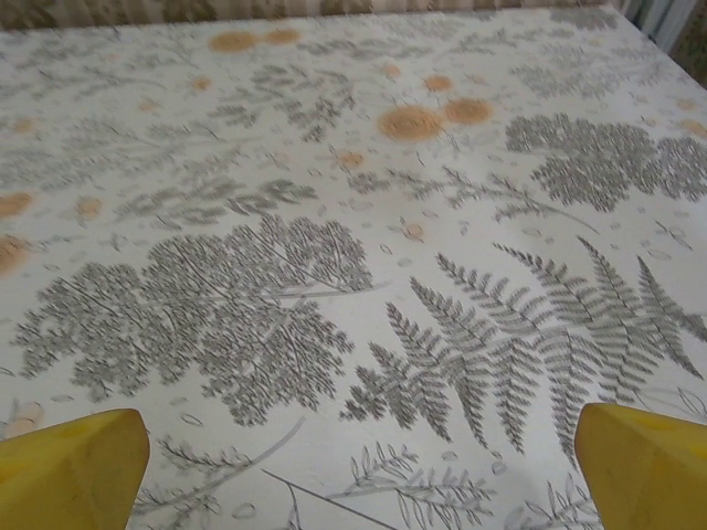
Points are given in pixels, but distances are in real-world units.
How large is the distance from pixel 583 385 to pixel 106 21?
0.46 metres

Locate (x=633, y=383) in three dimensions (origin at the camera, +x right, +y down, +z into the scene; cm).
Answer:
(10.8, 4.7, 16.7)

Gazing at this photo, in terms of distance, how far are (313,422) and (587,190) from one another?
191 millimetres

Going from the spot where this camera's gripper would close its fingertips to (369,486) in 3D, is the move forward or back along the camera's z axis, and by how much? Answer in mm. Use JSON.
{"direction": "forward", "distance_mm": 52}

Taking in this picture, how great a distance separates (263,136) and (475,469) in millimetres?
219

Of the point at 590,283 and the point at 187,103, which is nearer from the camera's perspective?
the point at 590,283

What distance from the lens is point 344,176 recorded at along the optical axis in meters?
0.25

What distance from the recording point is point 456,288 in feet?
0.65

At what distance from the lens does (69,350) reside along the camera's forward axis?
179 millimetres

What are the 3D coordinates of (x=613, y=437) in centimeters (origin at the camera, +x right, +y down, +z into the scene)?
(4.9, 3.3, 8.1)

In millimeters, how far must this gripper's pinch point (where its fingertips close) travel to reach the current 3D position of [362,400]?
73

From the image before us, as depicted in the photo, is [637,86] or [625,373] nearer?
[625,373]

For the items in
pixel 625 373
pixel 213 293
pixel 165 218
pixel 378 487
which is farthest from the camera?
pixel 165 218

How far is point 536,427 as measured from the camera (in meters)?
0.16

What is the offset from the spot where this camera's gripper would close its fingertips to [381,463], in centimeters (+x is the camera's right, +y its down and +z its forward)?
(0.8, 3.4, 5.7)

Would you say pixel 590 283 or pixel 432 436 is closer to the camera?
pixel 432 436

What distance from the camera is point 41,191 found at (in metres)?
0.24

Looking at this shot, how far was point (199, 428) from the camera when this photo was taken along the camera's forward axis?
6.22 inches

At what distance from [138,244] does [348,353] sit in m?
0.12

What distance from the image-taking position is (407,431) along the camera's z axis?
0.16 metres

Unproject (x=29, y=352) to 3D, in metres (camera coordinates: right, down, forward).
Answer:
(-0.137, 0.037, 0.178)

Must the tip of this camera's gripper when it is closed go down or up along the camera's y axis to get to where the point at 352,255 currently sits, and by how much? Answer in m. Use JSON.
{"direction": "up", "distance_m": 0.040}

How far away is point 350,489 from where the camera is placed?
0.14 meters

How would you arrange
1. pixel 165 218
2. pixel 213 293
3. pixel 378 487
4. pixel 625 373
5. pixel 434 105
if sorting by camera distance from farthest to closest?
pixel 434 105
pixel 165 218
pixel 213 293
pixel 625 373
pixel 378 487

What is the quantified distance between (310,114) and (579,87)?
0.19 m

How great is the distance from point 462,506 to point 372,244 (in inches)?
4.66

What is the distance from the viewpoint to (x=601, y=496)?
3.38 inches
